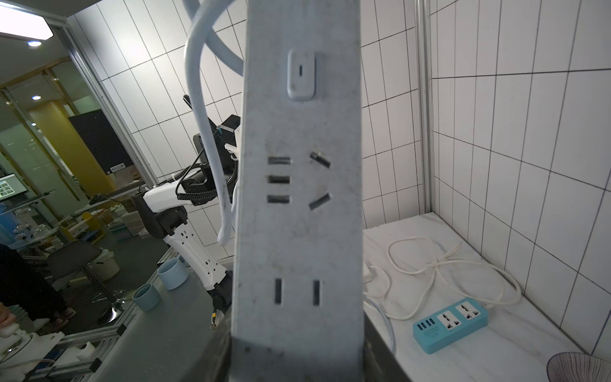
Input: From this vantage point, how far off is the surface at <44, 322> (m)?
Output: 1.671 m
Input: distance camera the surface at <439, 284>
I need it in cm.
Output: 58.8 cm
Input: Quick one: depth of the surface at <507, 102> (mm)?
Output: 443 mm
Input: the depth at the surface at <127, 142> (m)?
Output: 0.762 m
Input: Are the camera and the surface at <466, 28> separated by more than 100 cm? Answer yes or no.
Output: no
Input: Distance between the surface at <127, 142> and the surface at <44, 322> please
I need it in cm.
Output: 200.0 cm
